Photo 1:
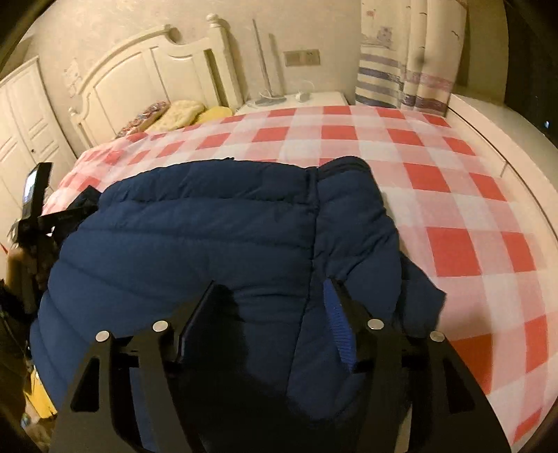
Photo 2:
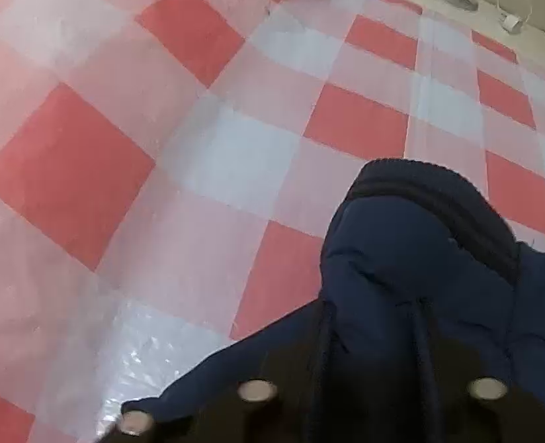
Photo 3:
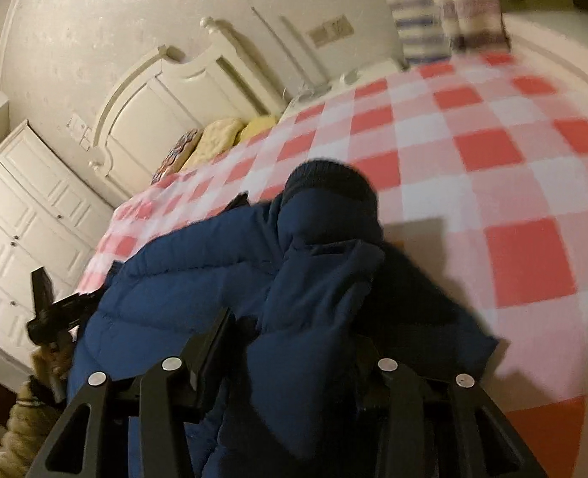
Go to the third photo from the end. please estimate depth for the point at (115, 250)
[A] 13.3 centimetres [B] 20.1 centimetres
A
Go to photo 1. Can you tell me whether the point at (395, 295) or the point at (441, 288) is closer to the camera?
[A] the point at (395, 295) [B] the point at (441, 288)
A
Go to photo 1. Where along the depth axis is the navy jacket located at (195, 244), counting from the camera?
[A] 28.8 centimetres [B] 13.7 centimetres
B
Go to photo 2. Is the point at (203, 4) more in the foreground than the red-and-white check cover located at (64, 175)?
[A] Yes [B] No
B
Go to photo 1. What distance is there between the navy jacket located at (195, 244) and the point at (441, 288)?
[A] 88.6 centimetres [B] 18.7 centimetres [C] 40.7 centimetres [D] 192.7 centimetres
B
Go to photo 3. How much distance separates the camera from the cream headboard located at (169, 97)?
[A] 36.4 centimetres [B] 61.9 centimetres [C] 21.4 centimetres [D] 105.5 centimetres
D
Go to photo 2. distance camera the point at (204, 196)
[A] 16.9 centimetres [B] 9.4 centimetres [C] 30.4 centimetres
A
